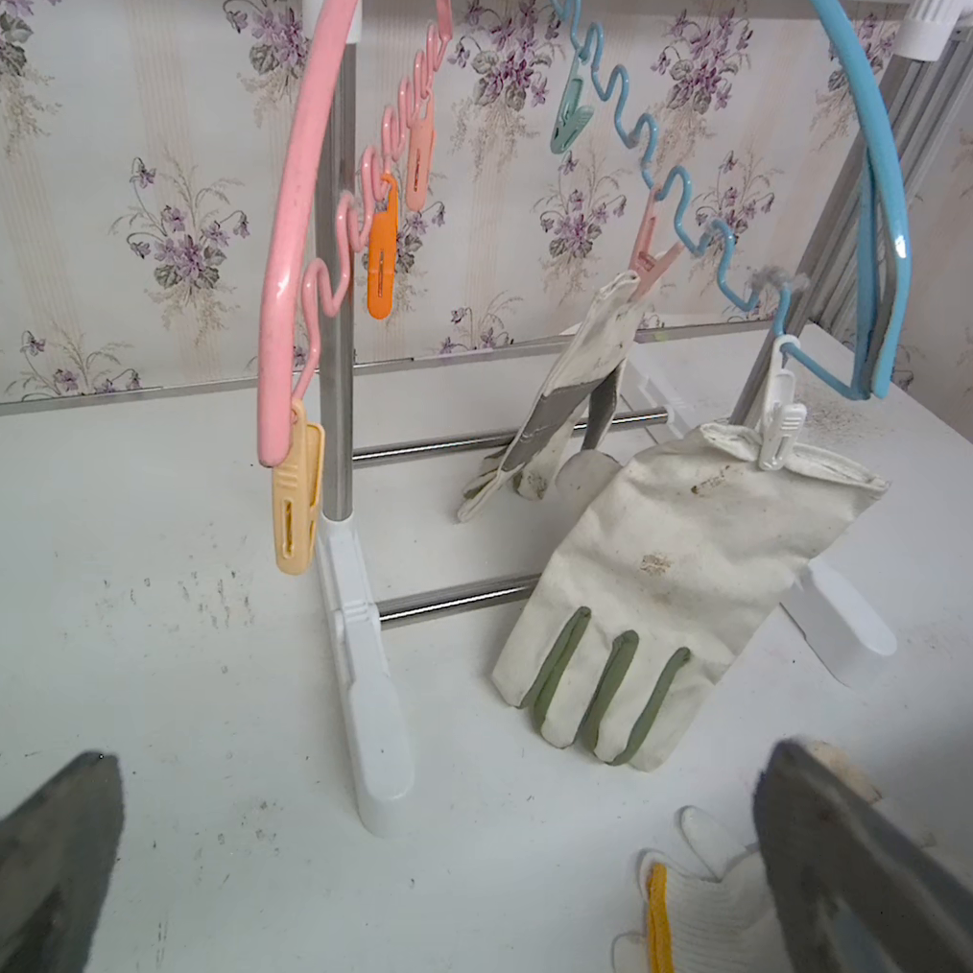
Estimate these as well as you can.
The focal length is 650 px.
Q1. Hit the off-white canvas glove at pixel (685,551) from its left side, as seen in the image: would it move toward the picture's middle?
A1. No.

Q2. To blur out the off-white canvas glove for privacy, which half of the image can stay sharp, left or right?
A2. Left.

Q3. Sorting the image centre and the pink clip at pixel (653,267) by x ascending, which comes first, the centre or the object?
A3. The centre.

Q4. From the camera's perspective, should a hand pushing the pink clip at pixel (653,267) sideways away from the gripper start on its right or left side?
A4. Left.

Q5. If the camera pans left, will the white clip at pixel (781,415) drift toward the middle of the frame?
A5. No.

